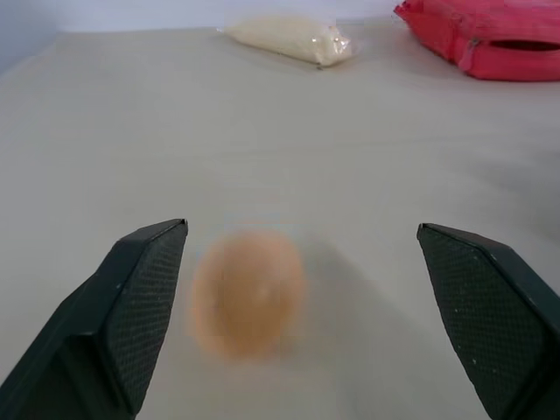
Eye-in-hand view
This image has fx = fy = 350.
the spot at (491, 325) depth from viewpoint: 0.068m
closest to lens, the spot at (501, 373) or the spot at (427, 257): The spot at (501, 373)
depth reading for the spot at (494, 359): 0.067m
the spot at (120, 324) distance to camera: 0.061m
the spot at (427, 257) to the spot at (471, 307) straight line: 0.024m
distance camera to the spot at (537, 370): 0.058m
